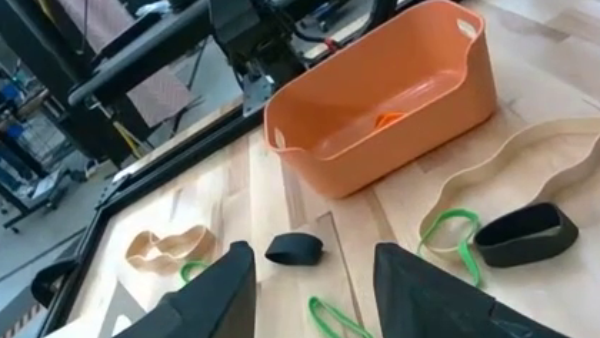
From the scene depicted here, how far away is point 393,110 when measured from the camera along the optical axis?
0.499 m

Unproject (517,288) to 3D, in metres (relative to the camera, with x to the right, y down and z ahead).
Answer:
(0.126, 0.070, 0.273)

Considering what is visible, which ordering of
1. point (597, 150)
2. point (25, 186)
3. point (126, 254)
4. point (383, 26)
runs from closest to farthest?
1. point (597, 150)
2. point (383, 26)
3. point (126, 254)
4. point (25, 186)

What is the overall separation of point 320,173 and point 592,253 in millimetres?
206

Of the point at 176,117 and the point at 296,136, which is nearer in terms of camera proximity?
the point at 296,136

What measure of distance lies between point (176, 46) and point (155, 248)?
0.591m

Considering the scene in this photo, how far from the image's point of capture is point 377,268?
103 mm

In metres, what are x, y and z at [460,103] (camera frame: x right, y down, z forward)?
(0.129, -0.053, 0.384)

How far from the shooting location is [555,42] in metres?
0.442

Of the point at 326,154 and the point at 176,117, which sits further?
the point at 176,117

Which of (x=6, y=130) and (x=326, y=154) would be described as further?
(x=6, y=130)

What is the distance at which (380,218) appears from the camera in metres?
0.383

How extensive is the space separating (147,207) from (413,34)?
0.435 m

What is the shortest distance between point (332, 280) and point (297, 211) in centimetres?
10.9

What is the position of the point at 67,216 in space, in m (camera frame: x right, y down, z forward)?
(-1.901, 0.385, 3.664)

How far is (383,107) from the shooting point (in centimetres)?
50.8

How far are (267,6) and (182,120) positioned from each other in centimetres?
316.9

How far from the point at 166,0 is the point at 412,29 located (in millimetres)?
825

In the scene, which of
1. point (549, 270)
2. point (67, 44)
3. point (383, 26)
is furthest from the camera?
point (67, 44)

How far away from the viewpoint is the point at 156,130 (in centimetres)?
367.9

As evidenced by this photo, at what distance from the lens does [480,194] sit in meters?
0.344

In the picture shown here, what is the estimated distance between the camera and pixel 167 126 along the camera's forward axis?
12.035 feet

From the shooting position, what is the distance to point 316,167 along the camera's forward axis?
399 mm
